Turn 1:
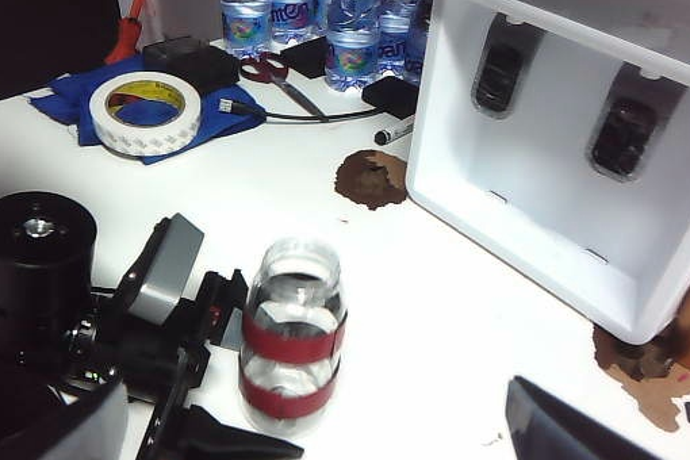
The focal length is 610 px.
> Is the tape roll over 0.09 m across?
Yep
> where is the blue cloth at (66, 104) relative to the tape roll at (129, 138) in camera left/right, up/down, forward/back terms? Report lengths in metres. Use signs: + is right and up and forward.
(-0.099, +0.053, +0.093)
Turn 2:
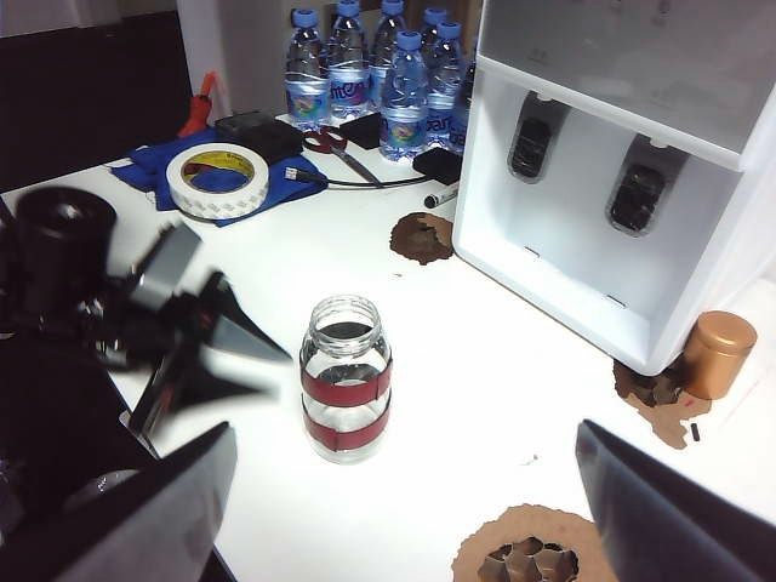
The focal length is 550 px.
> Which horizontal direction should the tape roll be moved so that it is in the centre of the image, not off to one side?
right
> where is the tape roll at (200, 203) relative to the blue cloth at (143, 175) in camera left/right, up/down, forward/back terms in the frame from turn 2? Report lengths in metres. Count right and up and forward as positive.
(+0.101, -0.048, -0.082)
